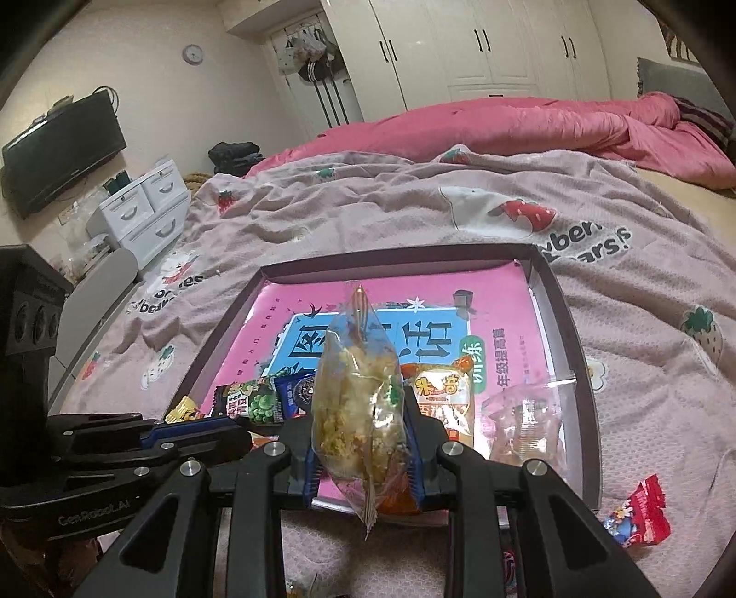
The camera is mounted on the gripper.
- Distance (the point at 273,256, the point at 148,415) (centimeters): 26.7
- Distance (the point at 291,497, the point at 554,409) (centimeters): 12.2
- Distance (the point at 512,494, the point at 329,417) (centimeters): 6.2
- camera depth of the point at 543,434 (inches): 4.2
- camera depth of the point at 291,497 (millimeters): 64
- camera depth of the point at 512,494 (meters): 0.060
